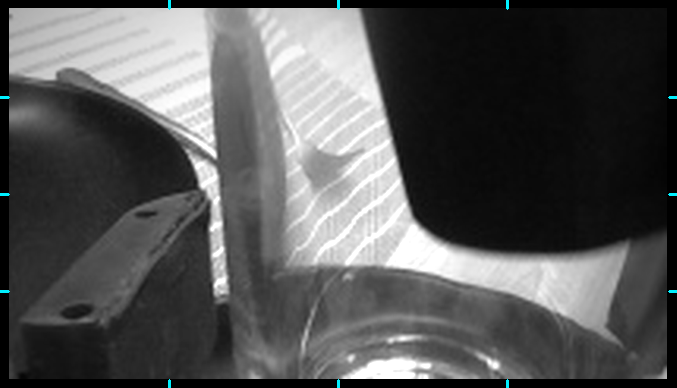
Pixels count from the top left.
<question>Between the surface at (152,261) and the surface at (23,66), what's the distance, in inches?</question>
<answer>13.8 inches</answer>
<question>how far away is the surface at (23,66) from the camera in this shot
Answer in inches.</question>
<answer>15.2 inches</answer>
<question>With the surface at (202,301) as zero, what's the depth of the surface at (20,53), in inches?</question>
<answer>12.0 inches</answer>
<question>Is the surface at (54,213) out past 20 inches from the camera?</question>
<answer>Nope</answer>
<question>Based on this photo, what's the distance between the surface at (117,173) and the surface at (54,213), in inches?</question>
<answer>1.2 inches</answer>
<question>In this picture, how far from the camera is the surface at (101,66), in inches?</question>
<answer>15.5 inches</answer>
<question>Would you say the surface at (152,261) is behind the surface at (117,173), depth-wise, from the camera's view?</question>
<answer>Nope</answer>
